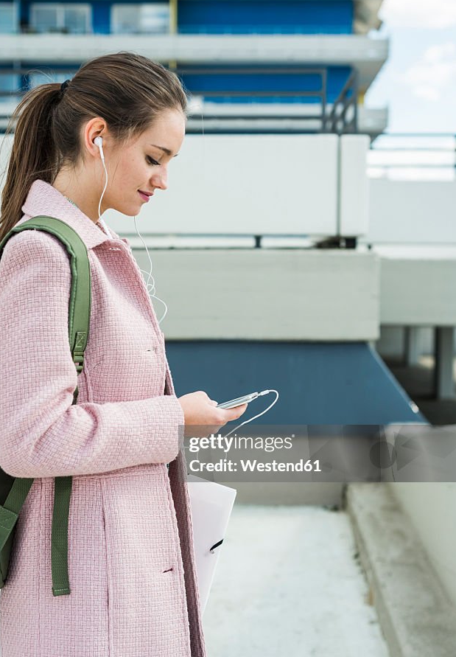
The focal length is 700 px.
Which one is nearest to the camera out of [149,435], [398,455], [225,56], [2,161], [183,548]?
[149,435]

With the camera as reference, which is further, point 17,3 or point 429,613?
point 17,3

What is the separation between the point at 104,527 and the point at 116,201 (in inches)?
21.1

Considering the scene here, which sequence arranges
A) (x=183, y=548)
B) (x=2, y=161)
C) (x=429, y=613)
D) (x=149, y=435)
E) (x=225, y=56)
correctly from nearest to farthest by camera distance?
1. (x=149, y=435)
2. (x=183, y=548)
3. (x=429, y=613)
4. (x=2, y=161)
5. (x=225, y=56)

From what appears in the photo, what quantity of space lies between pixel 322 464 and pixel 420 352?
20.2 meters

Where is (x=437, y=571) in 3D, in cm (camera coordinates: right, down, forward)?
(89, 103, 299)

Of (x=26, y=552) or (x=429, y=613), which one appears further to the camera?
(x=429, y=613)

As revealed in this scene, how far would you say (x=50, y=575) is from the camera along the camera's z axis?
1101 millimetres

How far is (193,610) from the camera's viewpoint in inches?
48.8

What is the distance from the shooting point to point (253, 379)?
5226 mm

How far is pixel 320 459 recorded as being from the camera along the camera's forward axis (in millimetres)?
4466

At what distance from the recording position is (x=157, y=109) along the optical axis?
1149 millimetres

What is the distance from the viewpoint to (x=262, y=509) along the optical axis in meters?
4.77

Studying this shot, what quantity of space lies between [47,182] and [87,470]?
499mm

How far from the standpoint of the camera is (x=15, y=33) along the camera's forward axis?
25.8 metres

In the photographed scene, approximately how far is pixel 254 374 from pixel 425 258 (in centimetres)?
455

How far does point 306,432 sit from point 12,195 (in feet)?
11.3

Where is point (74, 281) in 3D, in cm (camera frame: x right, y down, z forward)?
(-23, -7, 104)

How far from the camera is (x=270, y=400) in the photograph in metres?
5.18

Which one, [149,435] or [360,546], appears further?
[360,546]

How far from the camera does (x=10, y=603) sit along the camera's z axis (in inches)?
44.3

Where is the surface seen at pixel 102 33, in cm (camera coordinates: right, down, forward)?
(-481, -1131, 2682)

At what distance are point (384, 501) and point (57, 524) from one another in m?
3.35
